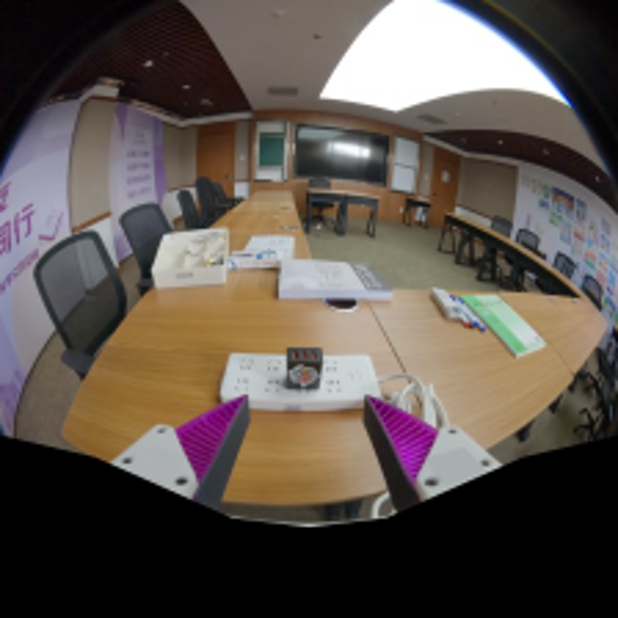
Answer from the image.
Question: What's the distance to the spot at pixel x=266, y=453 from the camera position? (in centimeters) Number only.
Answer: 25.0

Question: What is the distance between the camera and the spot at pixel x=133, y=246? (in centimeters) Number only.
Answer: 105.8

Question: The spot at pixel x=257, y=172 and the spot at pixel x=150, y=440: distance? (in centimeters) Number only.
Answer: 598.6

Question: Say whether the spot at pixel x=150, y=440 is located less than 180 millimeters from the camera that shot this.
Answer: Yes

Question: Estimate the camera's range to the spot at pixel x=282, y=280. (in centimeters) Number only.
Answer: 59.5

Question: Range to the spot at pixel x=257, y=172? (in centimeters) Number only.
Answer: 496.7

